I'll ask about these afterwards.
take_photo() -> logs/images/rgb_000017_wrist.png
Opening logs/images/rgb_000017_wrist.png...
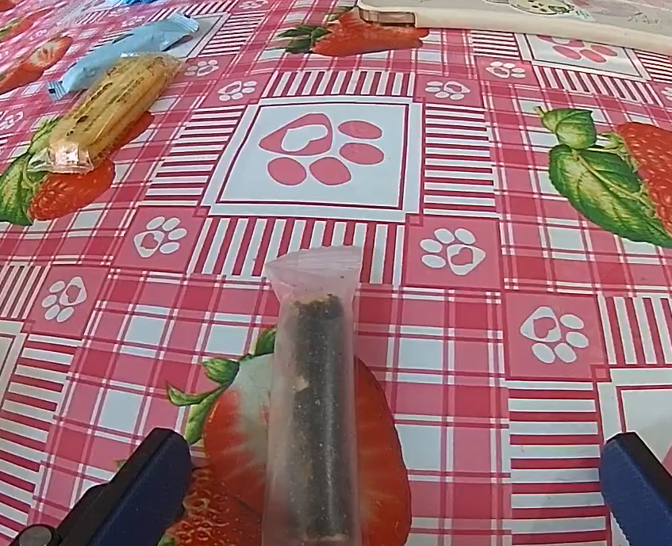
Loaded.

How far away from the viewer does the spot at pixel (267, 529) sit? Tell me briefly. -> Estimated at 96 mm.
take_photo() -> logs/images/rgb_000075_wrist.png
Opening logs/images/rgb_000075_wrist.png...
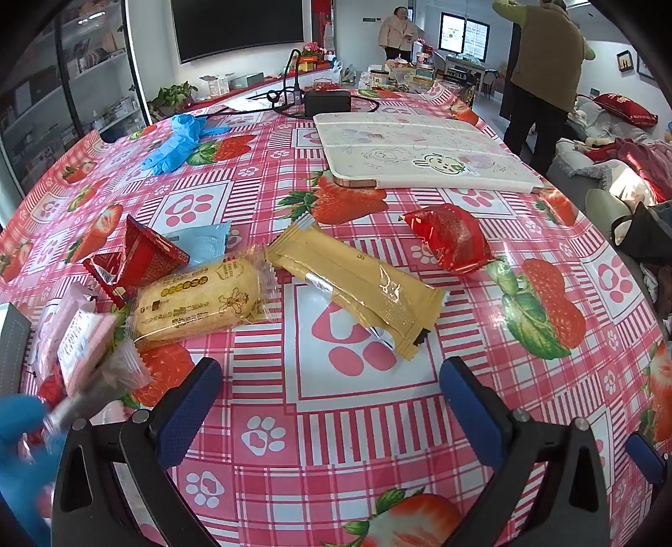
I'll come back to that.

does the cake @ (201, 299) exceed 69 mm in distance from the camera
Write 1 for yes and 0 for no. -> 1
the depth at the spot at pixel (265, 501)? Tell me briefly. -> Estimated at 78 mm.
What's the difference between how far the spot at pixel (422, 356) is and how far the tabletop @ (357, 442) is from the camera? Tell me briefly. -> Around 22 mm deeper.
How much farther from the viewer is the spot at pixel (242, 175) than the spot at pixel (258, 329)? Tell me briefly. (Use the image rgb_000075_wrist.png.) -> By about 90 mm.
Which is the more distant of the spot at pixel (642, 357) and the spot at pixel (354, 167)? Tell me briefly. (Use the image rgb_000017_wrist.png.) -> Probably the spot at pixel (354, 167).
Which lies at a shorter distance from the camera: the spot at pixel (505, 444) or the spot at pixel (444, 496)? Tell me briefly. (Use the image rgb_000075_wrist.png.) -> The spot at pixel (505, 444), I think.
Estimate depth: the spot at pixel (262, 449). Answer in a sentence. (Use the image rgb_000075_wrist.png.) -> It's roughly 92 mm from the lens.
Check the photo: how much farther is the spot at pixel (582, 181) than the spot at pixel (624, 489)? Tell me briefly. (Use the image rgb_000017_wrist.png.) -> 78 mm more distance.
